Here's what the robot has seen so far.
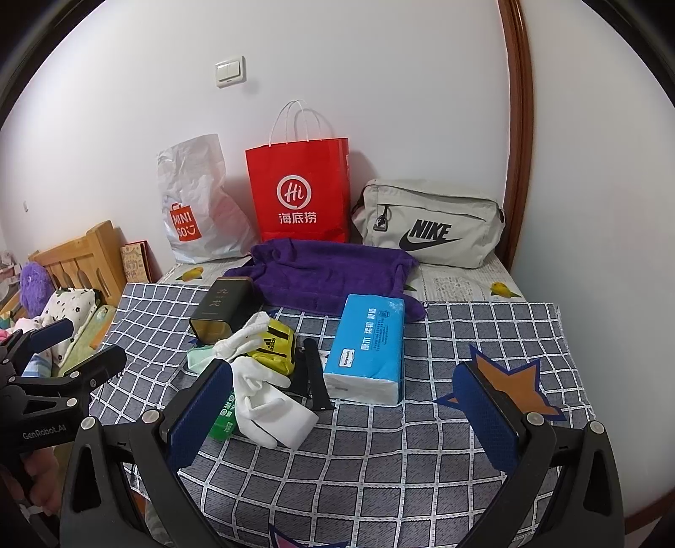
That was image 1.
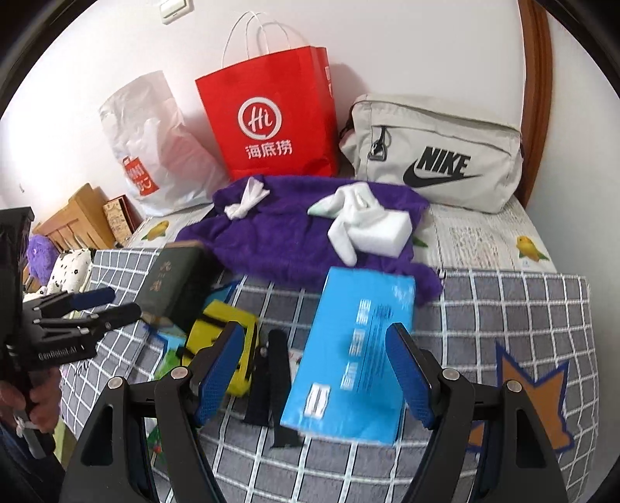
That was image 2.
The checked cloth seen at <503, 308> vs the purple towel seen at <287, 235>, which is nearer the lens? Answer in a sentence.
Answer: The checked cloth is closest.
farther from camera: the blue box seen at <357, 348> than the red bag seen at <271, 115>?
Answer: No.
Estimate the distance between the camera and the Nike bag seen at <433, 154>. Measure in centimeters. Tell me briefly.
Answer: Depth: 32.3 centimetres.
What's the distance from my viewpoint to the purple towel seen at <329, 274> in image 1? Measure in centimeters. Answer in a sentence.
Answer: It's roughly 54.6 centimetres from the lens.
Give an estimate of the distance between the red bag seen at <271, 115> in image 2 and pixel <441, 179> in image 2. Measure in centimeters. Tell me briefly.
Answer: Roughly 31.0 centimetres.
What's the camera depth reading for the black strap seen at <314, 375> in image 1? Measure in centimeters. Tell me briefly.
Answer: Close to 34.2 centimetres.
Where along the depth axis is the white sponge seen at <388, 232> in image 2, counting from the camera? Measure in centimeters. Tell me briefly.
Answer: Roughly 26.3 centimetres from the viewpoint.
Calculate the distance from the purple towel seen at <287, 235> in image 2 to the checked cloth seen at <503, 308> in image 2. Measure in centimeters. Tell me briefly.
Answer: Somewhere around 32.1 centimetres.
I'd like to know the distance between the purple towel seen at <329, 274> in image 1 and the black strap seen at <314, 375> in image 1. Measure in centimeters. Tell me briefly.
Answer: 25.2 centimetres
